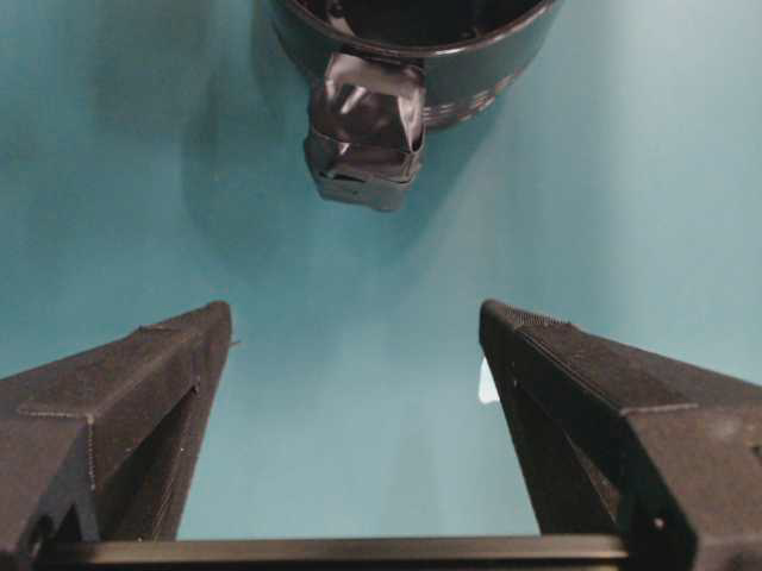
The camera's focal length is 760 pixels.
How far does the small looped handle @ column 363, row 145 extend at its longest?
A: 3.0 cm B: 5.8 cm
A
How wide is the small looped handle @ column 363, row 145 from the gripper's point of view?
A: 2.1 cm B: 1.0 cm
A
